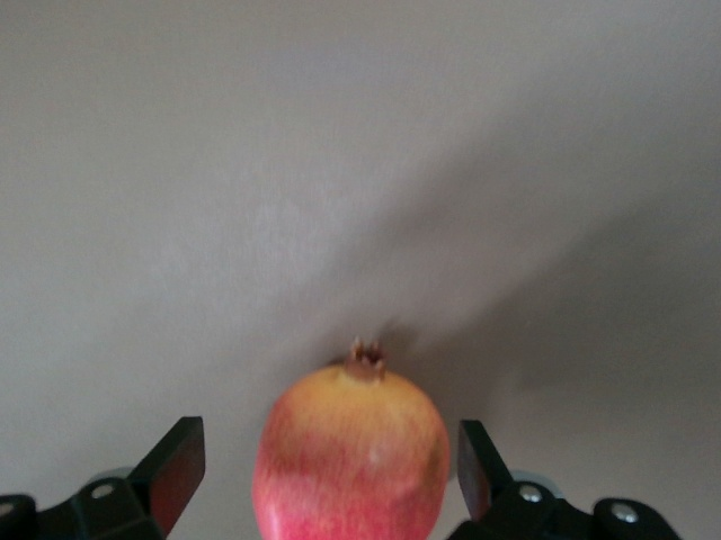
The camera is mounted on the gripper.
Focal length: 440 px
L/R offset to the red-yellow pomegranate at <352, 464> from the tips? Answer in cm.
Answer: 0.7 right
How far does the camera sit from the red-yellow pomegranate at <352, 464>? Answer in cm. Leave out the unit.
Answer: 13.7
